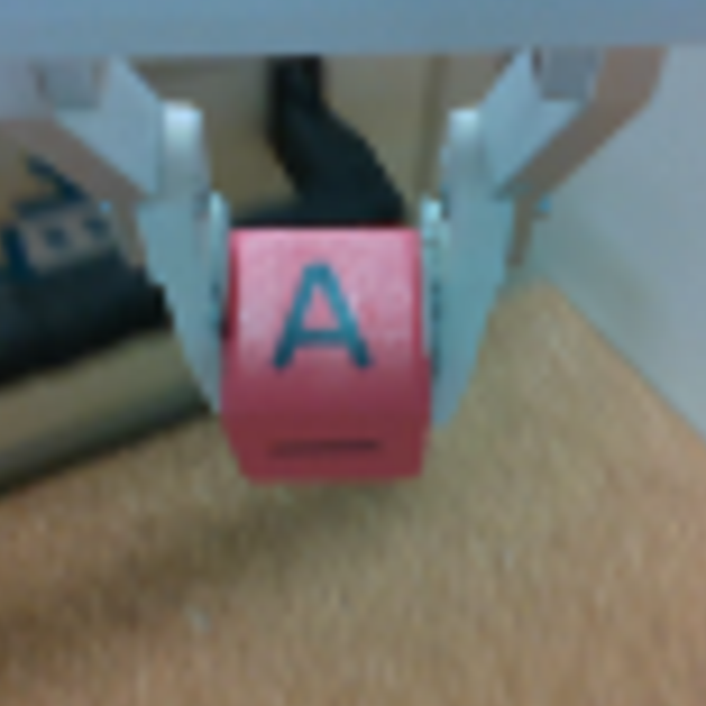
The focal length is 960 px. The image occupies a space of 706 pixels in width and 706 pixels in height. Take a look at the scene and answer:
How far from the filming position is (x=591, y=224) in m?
0.513

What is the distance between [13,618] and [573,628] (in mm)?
240

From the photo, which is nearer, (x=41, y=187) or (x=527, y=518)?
(x=41, y=187)

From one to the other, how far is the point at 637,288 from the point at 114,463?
278 millimetres

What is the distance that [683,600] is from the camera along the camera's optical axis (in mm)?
438

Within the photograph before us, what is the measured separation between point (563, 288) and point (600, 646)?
0.210 m

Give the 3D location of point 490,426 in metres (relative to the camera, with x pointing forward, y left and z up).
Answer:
(0.492, -0.070, -0.038)

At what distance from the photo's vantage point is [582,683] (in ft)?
1.340

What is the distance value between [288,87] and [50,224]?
109 mm

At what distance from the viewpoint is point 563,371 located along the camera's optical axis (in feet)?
1.706

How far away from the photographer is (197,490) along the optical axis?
1.495 ft

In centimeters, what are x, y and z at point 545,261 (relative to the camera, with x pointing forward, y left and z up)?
(55.4, -11.0, 5.3)

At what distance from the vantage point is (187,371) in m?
0.465

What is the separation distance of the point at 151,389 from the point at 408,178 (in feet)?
0.529

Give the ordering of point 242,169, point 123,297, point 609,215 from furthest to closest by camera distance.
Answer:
1. point 609,215
2. point 242,169
3. point 123,297

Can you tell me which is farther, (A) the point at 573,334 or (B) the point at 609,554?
(A) the point at 573,334

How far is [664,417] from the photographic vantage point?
1.655 feet

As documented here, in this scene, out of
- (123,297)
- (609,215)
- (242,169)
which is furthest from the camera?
(609,215)

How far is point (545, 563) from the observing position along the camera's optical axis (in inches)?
17.47

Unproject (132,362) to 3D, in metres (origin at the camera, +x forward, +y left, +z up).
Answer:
(0.441, 0.100, -0.004)

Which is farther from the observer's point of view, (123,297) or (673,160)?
(673,160)

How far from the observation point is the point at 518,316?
0.543 meters

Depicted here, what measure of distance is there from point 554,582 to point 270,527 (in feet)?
0.433
